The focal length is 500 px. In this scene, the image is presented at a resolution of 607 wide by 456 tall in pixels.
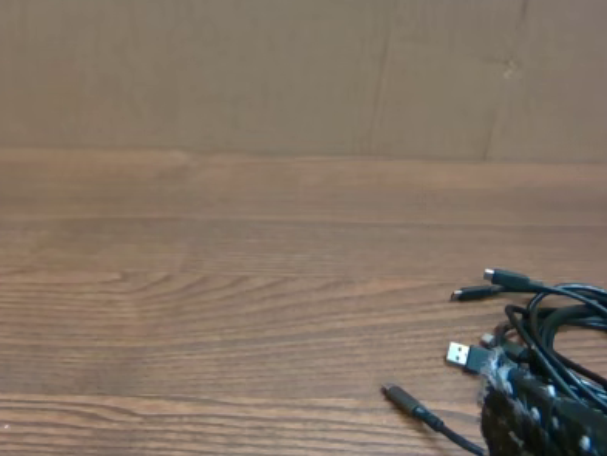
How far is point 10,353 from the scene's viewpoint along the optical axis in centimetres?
31.2

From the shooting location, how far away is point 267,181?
1.812 feet

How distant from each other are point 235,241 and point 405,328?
16.4cm

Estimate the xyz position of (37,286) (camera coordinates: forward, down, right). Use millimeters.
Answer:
(370, 46, -206)

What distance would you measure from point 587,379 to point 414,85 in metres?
0.376

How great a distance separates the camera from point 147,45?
1.789 feet

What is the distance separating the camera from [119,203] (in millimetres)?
486

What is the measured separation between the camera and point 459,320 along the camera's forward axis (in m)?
0.385

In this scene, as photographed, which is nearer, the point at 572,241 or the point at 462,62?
the point at 572,241

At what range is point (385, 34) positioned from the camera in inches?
22.30

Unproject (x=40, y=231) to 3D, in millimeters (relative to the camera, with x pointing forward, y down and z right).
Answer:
(433, 3, -239)

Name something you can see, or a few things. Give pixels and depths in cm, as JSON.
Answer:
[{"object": "plain cardboard-coloured wall", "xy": [213, 37], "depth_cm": 54.8}]

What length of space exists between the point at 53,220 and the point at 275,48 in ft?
0.998

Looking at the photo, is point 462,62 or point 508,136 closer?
point 462,62

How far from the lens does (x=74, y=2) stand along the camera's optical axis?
51.3 centimetres

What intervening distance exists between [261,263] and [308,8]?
0.979 ft

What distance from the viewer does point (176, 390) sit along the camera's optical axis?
0.304 m
